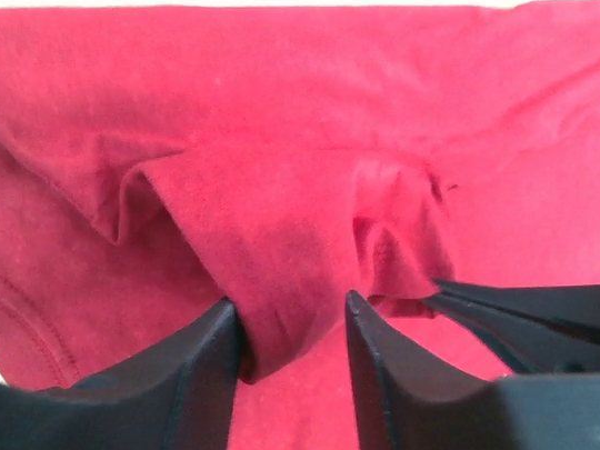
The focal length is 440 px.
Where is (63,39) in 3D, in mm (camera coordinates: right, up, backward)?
(-90, 71, -170)

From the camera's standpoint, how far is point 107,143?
0.180 m

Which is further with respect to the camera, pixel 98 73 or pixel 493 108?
pixel 493 108

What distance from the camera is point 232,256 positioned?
0.155 metres

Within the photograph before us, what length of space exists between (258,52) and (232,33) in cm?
1.4

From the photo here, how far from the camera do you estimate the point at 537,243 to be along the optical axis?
341mm

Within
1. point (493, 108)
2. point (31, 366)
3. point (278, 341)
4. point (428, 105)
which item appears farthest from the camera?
point (493, 108)

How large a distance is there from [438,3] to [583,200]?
0.736 feet

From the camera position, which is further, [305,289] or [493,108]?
[493,108]

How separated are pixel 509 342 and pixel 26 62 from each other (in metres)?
0.212

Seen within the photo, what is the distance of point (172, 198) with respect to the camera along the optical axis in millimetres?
155

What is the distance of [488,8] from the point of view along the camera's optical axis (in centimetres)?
27.5

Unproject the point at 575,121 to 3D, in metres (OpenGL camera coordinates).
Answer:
(0.215, 0.081, -0.334)

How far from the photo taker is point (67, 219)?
17.8cm

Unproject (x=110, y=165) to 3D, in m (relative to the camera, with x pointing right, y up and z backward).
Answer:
(-0.077, 0.024, -0.180)

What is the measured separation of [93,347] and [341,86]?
0.173m

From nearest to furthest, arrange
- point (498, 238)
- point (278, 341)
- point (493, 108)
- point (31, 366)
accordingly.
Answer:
1. point (278, 341)
2. point (31, 366)
3. point (493, 108)
4. point (498, 238)

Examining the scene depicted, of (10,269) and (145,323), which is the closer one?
(10,269)

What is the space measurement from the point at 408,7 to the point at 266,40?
91mm

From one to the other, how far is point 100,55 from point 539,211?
317 mm

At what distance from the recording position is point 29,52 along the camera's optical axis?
16.5 centimetres

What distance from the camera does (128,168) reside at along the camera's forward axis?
183mm

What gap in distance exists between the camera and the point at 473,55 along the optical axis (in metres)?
0.273
